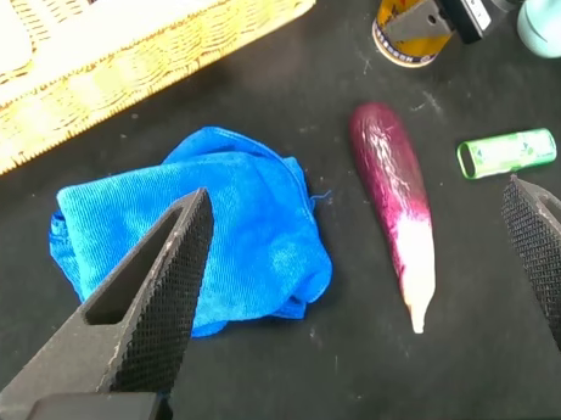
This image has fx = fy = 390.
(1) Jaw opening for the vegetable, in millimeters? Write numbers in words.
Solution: thirty-five millimetres
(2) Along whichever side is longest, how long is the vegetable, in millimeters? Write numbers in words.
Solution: one hundred forty-eight millimetres
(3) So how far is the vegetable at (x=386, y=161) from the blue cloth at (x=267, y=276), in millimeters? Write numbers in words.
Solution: one hundred nineteen millimetres
